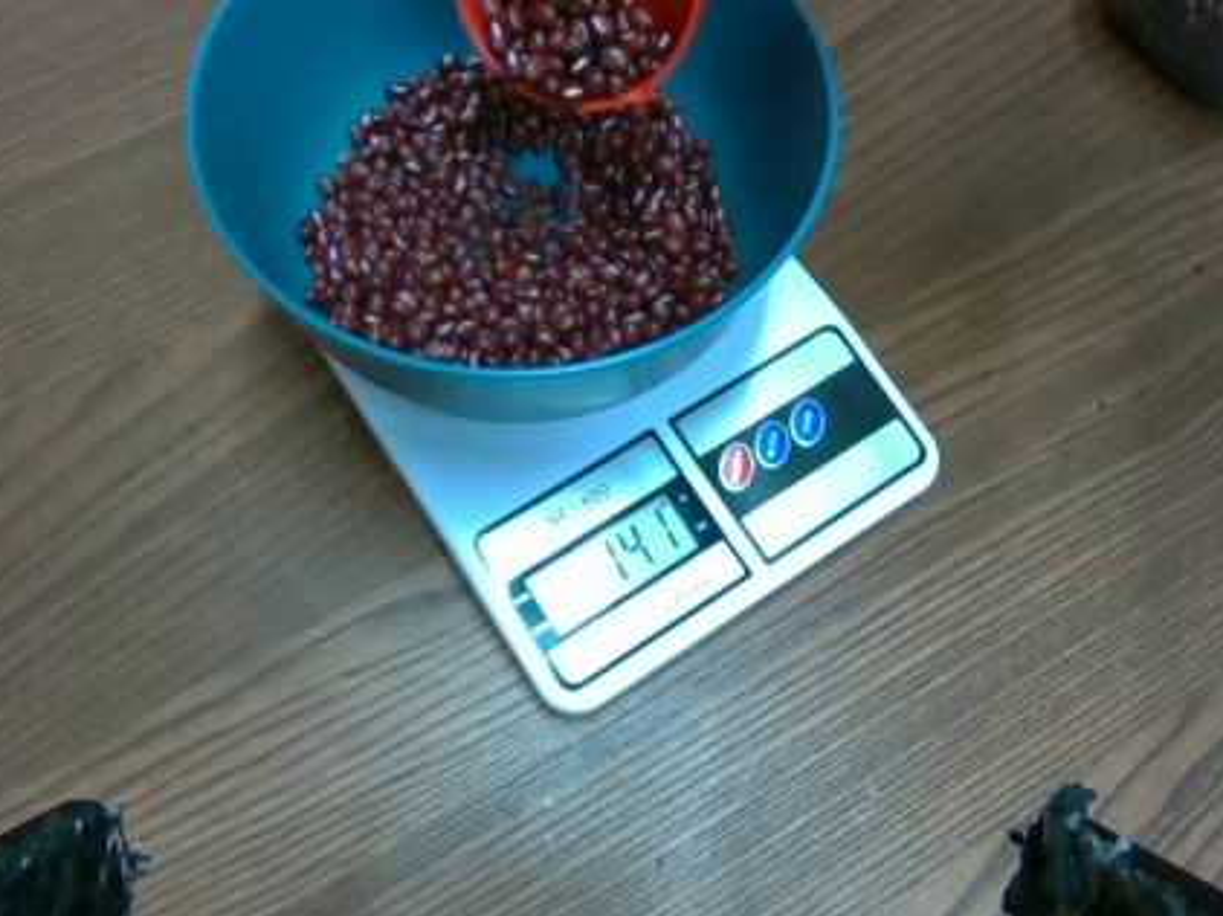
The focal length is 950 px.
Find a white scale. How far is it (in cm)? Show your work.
Pixel: (630, 517)
Edges: (446, 550), (833, 304)
Size in pixels = √((833 − 446)² + (550 − 304)²) = 459 px
Physical size ≈ 15.2 cm
Depth = focal length × physical size ÷ size in pixels = 950 × 15.2 ÷ 459 = 31.5 cm
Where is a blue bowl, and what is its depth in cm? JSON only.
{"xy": [297, 59], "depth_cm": 27.1}
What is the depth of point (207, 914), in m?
0.27
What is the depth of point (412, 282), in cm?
27.4
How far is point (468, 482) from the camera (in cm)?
29.1
